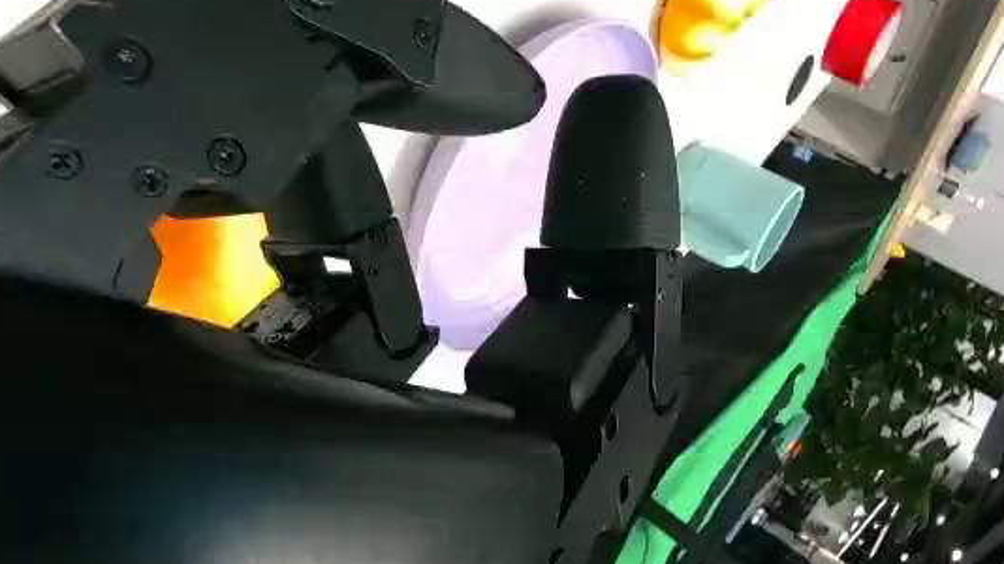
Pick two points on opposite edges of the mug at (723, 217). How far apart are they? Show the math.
True size ≈ 8.0 cm
Opposite edges: (706, 258), (746, 165)
Size in pixels = √((746 - 706)² + (258 - 165)²) = 101 px
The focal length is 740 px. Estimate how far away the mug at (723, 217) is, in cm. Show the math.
Distance from the camera = focal length · true size / size in pixels = 740 · 8.0 / 101 = 58.6 cm
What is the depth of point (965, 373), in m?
3.52
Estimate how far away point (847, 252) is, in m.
1.12
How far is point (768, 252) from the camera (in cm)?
59.8
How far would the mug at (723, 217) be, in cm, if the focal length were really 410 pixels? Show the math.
Distance from the camera = focal length · true size / size in pixels = 410 · 8.0 / 101 = 32.5 cm
